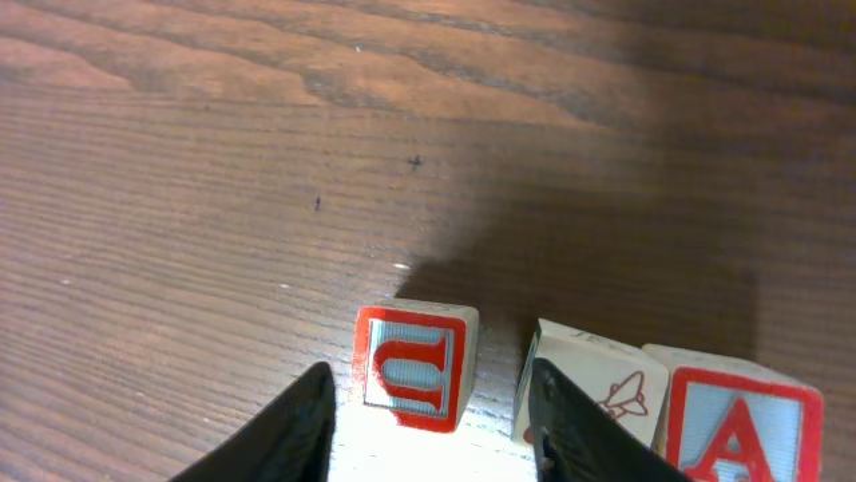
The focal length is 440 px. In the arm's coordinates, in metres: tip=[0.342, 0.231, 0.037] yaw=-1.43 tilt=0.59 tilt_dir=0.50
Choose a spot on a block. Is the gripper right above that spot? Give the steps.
Block: at (741, 422)
Going straight down, the gripper lands at: (437, 384)
Gap right in the image: about 0.068 m
Gap up in the image: about -0.005 m
Image right, in the arm's axes = (cos(yaw), sin(yaw)) = (cos(-1.43), sin(-1.43)) = (0.140, -0.990)
Image up, in the arm's axes = (-sin(yaw), cos(yaw)) = (0.990, 0.140)
Move = gap right * image right + gap up * image up = 0.068 * (0.140, -0.990) + (-0.005) * (0.990, 0.140) = (0.005, -0.068) m
New position = tip + move = (0.342, 0.231) + (0.005, -0.068) = (0.347, 0.163) m
Distance to move = sqrt(0.005^2 + (-0.068)^2) = 0.068 m
Lined up (within 0.02 m)? 0.068 >= 0.02, so no
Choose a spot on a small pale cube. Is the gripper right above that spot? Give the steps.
Small pale cube: at (613, 372)
Going straight down, the gripper lands at: (437, 384)
Gap right in the image: about 0.042 m
Gap up in the image: about 0.004 m
Image right, in the arm's axes = (cos(yaw), sin(yaw)) = (cos(-1.43), sin(-1.43)) = (0.140, -0.990)
Image up, in the arm's axes = (-sin(yaw), cos(yaw)) = (0.990, 0.140)
Move = gap right * image right + gap up * image up = 0.042 * (0.140, -0.990) + 0.004 * (0.990, 0.140) = (0.010, -0.041) m
New position = tip + move = (0.342, 0.231) + (0.010, -0.041) = (0.352, 0.190) m
Distance to move = sqrt(0.010^2 + (-0.041)^2) = 0.042 m
Lined up (within 0.02 m)? 0.042 >= 0.02, so no
